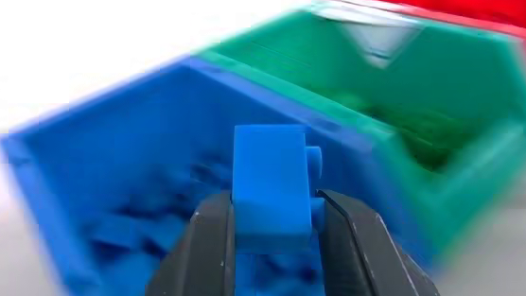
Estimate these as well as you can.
From the image, the width of the small blue block is estimated at 19 mm.
In this image, the depth of the small blue block is roughly 93 mm.
